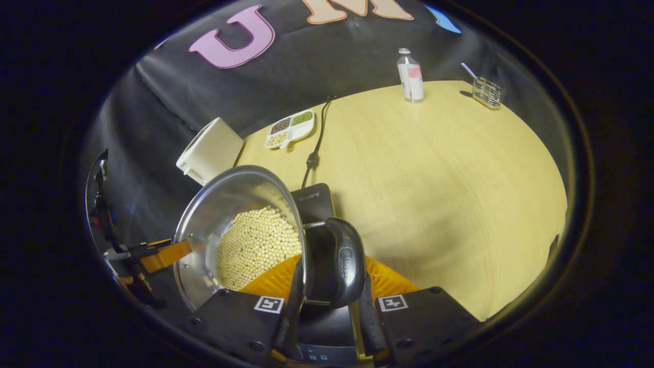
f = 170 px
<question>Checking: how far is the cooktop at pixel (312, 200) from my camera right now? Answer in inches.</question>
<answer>About 8.5 in.</answer>
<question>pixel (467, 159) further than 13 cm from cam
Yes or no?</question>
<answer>Yes.</answer>
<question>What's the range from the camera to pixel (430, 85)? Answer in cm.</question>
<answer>It's about 40.1 cm away.</answer>
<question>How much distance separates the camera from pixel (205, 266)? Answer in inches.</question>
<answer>Around 7.4 in.</answer>
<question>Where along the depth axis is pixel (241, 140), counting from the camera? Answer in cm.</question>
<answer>52.0 cm.</answer>
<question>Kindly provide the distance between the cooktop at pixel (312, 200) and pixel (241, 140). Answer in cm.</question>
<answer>approx 47.5 cm</answer>
